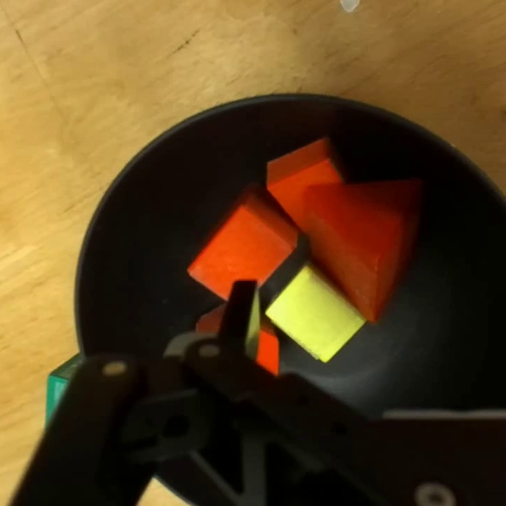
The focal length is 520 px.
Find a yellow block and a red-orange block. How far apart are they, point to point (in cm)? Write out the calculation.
Yellow block: at (317, 314), depth ~ 21.3 cm
Red-orange block: at (246, 247), depth ~ 20.5 cm
Gap in the image plane ~ 4.0 cm
Depth gap = 21.3 - 20.5 = 0.8 cm
Straight-line distance = sqrt(gap in the image plane**2 + depth gap**2) = sqrt(4.0**2 + 0.8**2) = 4.1 cm
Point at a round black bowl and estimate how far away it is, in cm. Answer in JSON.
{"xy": [476, 232], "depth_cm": 19.3}
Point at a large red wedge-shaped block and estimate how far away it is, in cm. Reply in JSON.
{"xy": [360, 232], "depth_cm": 19.1}
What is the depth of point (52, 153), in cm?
25.3
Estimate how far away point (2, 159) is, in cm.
25.9
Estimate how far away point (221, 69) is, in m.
0.227
